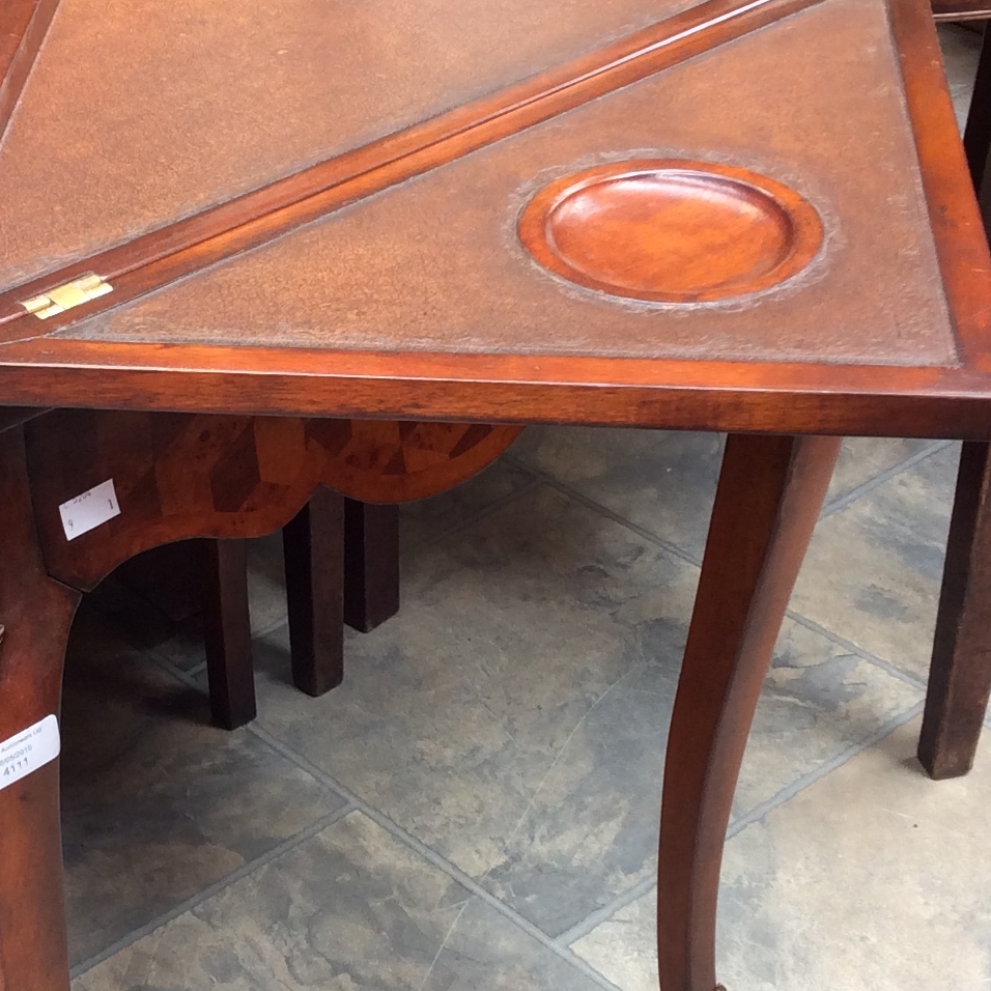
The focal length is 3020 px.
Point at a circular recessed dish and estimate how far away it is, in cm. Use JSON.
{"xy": [672, 229], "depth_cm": 110.3}
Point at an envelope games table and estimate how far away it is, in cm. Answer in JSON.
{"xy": [244, 197], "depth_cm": 112.8}
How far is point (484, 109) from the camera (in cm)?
117.0
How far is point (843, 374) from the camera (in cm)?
101.7
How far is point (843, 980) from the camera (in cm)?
163.3
